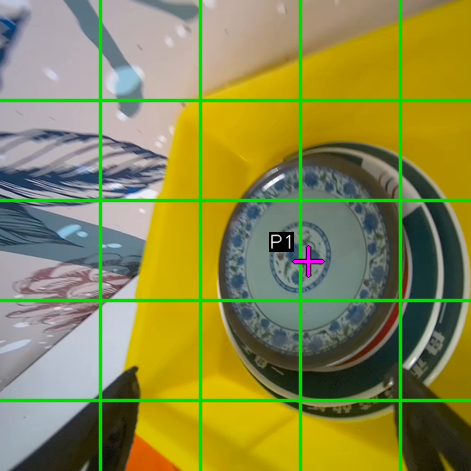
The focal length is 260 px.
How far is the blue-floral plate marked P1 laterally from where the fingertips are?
right by 3.3 cm

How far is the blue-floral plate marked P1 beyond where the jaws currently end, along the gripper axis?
11.7 cm

